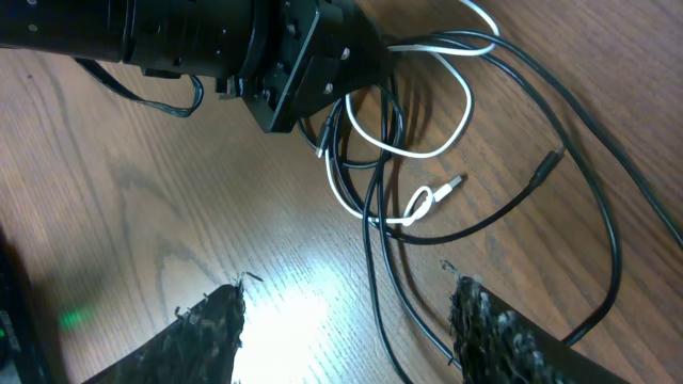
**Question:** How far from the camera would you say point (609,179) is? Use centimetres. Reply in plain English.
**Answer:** 22.8 cm.

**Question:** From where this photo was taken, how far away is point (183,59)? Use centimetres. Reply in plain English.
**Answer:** I'd say 14.6 cm.

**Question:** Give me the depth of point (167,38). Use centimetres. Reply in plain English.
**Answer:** 13.5 cm, roughly.

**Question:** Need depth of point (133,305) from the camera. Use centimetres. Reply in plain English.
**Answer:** The camera is 32.4 cm from point (133,305).

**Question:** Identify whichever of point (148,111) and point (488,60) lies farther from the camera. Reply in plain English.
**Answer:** Point (148,111) sits farther back.

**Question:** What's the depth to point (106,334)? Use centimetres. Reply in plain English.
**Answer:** Roughly 32.8 cm from the viewpoint.

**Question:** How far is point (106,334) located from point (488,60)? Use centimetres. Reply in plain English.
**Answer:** That's roughly 41.6 cm.

